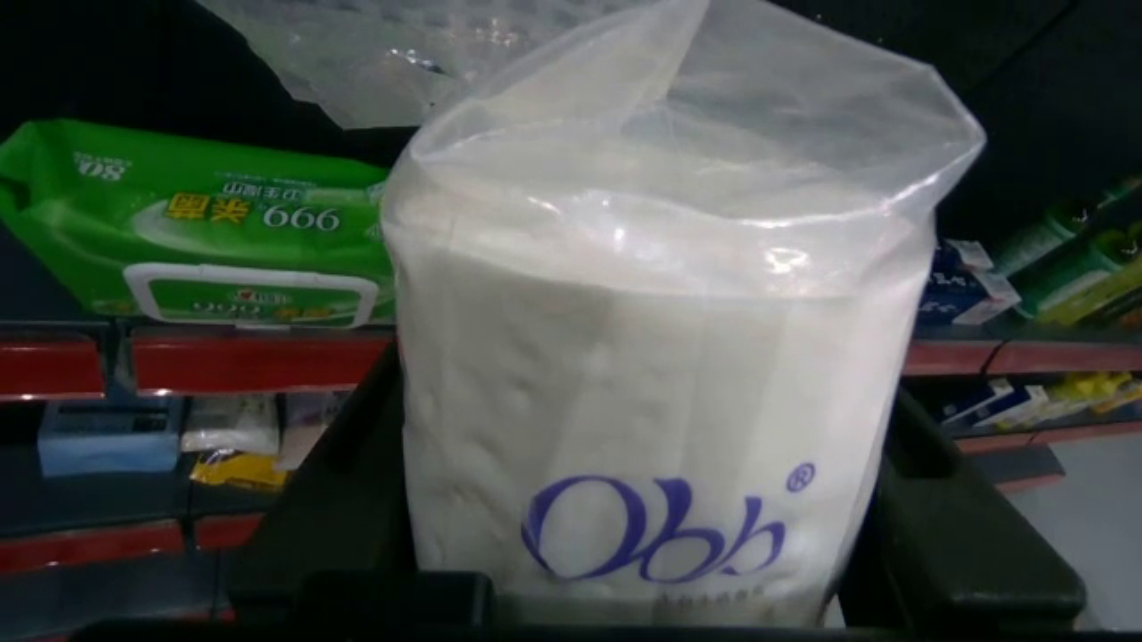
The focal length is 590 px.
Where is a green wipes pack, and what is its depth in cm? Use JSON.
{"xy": [188, 230], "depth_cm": 27.0}
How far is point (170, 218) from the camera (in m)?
0.271
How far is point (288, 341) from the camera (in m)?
0.362
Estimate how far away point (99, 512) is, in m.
0.629
